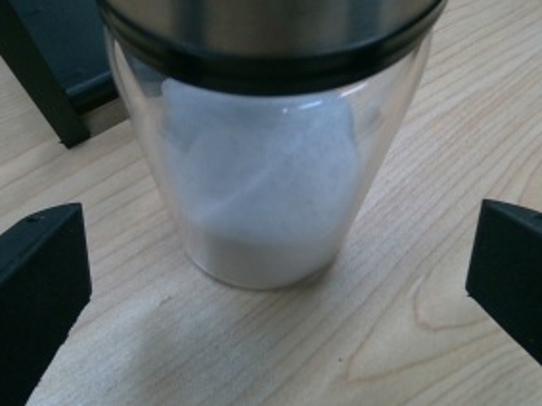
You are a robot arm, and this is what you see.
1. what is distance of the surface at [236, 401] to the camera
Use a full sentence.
From the lens, the surface at [236, 401] is about 3.8 inches away.
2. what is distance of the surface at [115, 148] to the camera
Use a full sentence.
From the lens, the surface at [115, 148] is about 5.0 inches away.
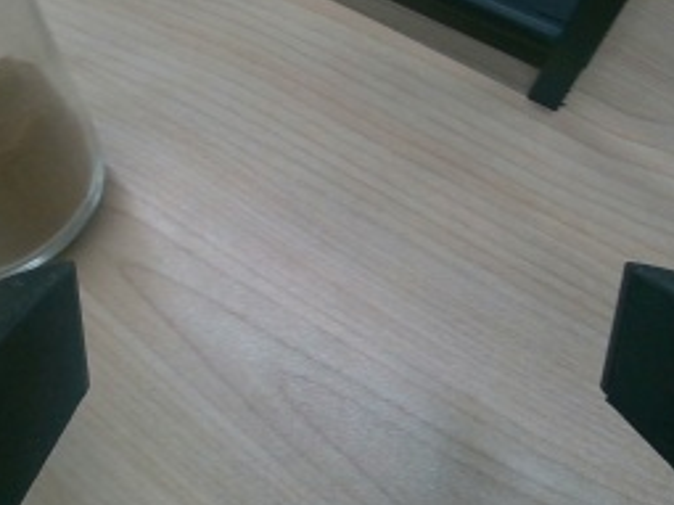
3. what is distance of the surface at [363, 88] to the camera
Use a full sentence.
From the lens, the surface at [363, 88] is about 7.4 inches away.
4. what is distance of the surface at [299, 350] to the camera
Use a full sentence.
From the lens, the surface at [299, 350] is about 6.0 inches away.
